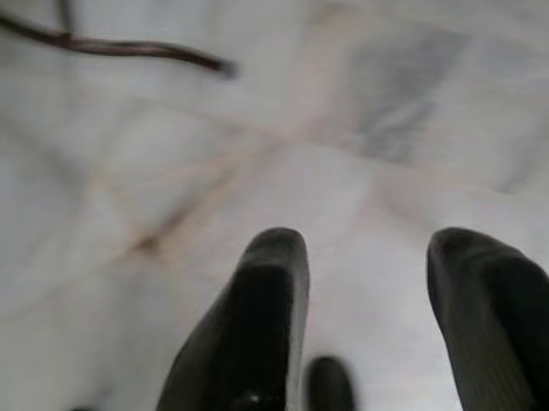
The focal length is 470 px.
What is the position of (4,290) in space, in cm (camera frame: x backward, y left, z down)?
(-78.5, 44.4, 14.0)

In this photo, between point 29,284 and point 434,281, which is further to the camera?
point 29,284

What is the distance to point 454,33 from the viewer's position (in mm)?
794

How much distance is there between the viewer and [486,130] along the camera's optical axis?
743 millimetres

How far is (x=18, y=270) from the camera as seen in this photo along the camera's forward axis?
0.789 meters

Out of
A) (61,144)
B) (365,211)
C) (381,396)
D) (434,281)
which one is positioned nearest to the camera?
(434,281)

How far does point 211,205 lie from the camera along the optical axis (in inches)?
29.59

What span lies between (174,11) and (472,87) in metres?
0.540

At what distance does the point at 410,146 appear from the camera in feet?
2.439

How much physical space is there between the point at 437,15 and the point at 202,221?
1.757 feet

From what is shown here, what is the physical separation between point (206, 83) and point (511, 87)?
51.0cm

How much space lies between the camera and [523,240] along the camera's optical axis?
68.5cm

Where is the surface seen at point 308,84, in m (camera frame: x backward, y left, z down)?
(-0.796, -0.057, -0.204)

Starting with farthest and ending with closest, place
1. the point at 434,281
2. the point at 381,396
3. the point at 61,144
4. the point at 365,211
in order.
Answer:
the point at 61,144 → the point at 365,211 → the point at 381,396 → the point at 434,281

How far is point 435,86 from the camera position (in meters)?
0.770

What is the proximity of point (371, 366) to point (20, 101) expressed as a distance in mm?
744

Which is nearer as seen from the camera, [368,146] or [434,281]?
[434,281]

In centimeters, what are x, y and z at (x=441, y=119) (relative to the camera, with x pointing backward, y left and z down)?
(-75.3, -27.1, -14.1)

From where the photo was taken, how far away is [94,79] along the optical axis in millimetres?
846

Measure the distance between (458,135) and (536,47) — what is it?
21.4 centimetres

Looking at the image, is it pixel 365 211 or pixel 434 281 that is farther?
pixel 365 211

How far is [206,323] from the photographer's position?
2.83 inches

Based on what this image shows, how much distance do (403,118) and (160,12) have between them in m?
0.476
